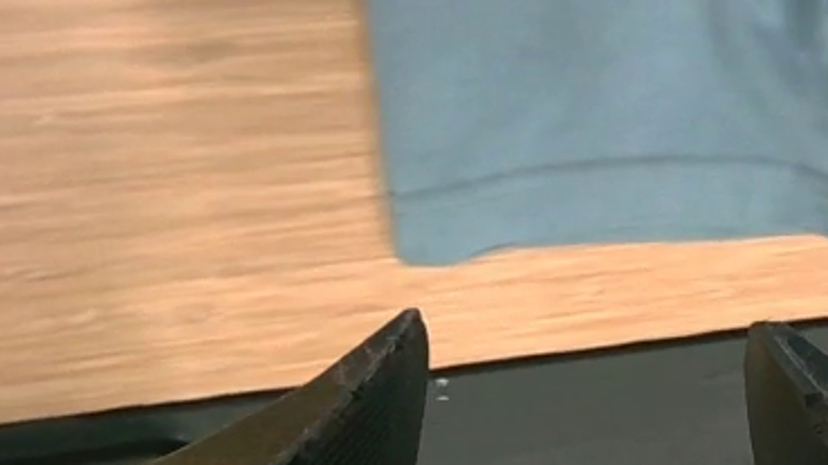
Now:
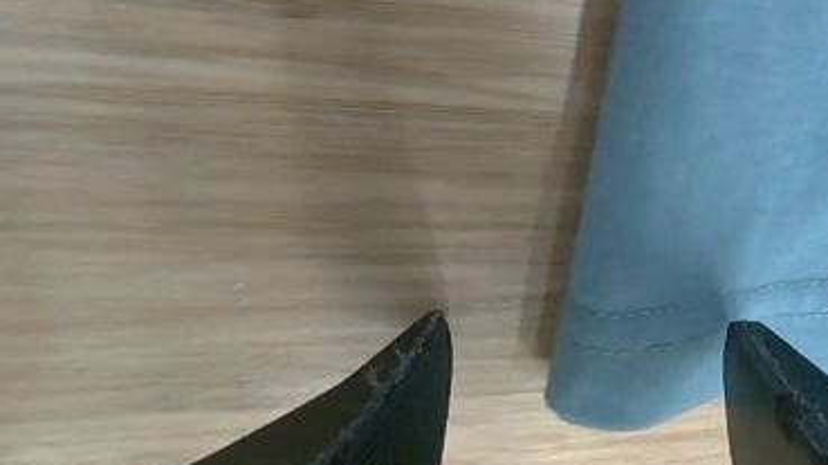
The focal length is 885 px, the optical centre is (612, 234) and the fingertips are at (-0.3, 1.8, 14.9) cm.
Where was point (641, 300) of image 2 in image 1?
[429, 187]
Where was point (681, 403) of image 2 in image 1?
[465, 247]
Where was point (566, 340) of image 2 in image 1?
[395, 216]
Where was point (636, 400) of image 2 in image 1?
[436, 247]
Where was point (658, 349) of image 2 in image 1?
[439, 213]
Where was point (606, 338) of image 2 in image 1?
[409, 210]
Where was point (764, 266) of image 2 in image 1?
[497, 161]
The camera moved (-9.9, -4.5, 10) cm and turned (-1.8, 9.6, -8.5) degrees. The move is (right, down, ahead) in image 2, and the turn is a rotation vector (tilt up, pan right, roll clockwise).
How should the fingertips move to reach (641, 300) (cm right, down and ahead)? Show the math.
Same point in image 1: (429, 187)
Lens distortion: small
Corrected for the turn = (429, 187) rotated by (1.8, -9.6, 8.5) degrees = (279, 117)
Disparity in x = 279 - 641 = -362 px
Pixels from centre = 279 - 612 = -333 px
Depth = (focal length * move right - pixels from centre * move ahead) / disparity = (885 * (-9.9) - (-333) * 10) / (-362) = (-8761.5 - (-3330)) / (-362) = -5431.5 / (-362) = 15.0 cm
Right of the camera = (x - centre x) * depth / focal length = (641 - 612) * 15.0 / 885 = 0.5 cm
Down from the camera = (y - centre y) * depth / focal length = (300 - 234) * 15.0 / 885 = 1.1 cm
Offset = (right, down, depth) - fingertips = (0.5, 1.1, 15.0) - (-0.3, 1.8, 14.9) = (0.8, -0.7, 0.1) cm
Would the fingertips close on that exact spot? maybe
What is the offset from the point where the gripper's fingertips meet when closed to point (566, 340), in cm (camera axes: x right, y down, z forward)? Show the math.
Same point in image 1: (395, 216)
Lens distortion: small
Corrected for the turn = (395, 216) rotated by (1.8, -9.6, 8.5) degrees = (237, 141)
Disparity in x = 237 - 566 = -329 px
Pixels from centre = 237 - 612 = -375 px
Depth = (focal length * move right - pixels from centre * move ahead) / disparity = (885 * (-9.9) - (-375) * 10) / (-329) = (-8761.5 - (-3750)) / (-329) = -5011.5 / (-329) = 15.2 cm
Right of the camera = (x - centre x) * depth / focal length = (566 - 612) * 15.2 / 885 = -0.8 cm
Down from the camera = (y - centre y) * depth / focal length = (340 - 234) * 15.2 / 885 = 1.8 cm
Offset = (right, down, depth) - fingertips = (-0.8, 1.8, 15.2) - (-0.3, 1.8, 14.9) = (-0.5, 0.0, 0.3) cm
Would the fingertips close on that exact spot? yes
